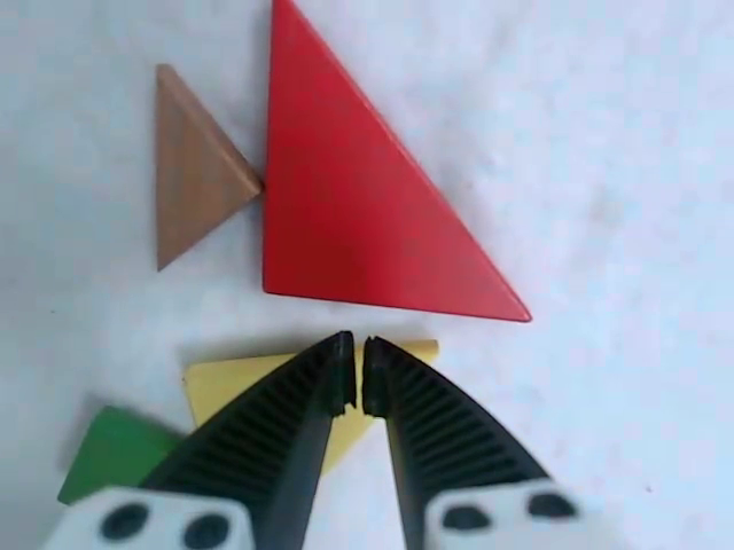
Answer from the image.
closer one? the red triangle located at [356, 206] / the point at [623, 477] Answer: When the red triangle located at [356, 206] and the point at [623, 477] are compared by distance to the camera, the closer is the red triangle located at [356, 206].
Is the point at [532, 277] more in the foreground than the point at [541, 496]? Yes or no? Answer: no
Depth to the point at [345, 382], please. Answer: In this image, the depth of the point at [345, 382] is roughly 11.8 cm.
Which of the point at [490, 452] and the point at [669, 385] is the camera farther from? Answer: Measured from the camera, the farther of the point at [490, 452] and the point at [669, 385] is the point at [669, 385].
